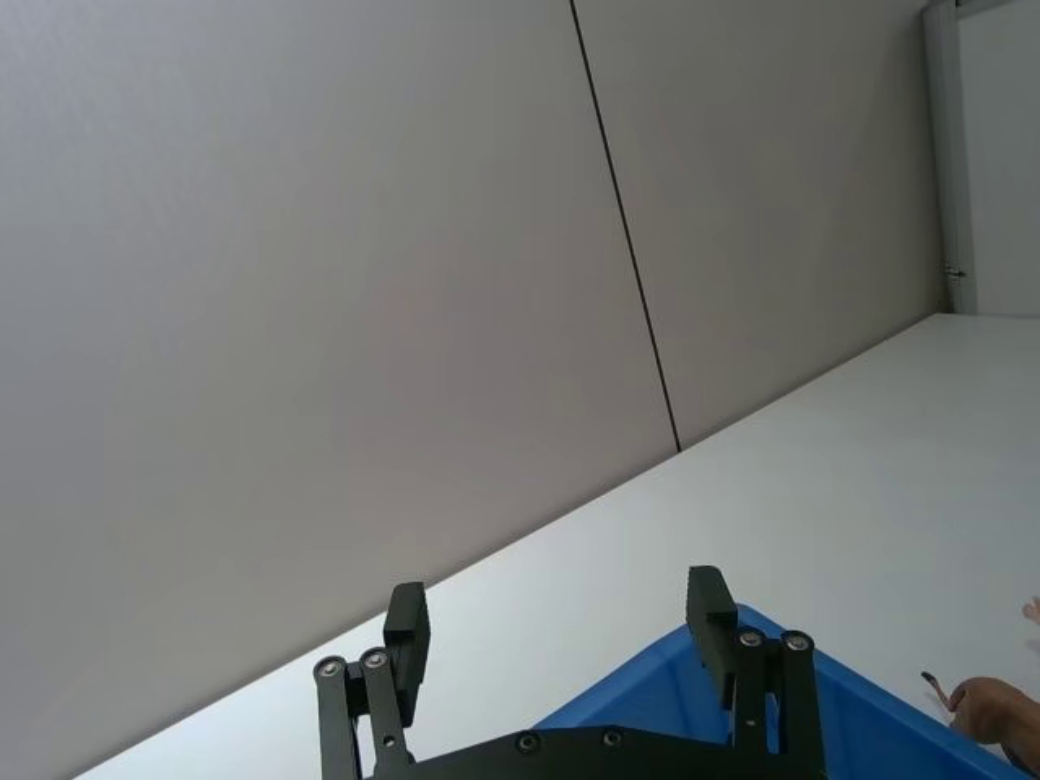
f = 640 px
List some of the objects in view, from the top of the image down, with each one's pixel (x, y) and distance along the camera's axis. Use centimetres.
1. brown toy animal: [992, 710]; 27.4 cm
2. blue plastic bin: [870, 733]; 25.8 cm

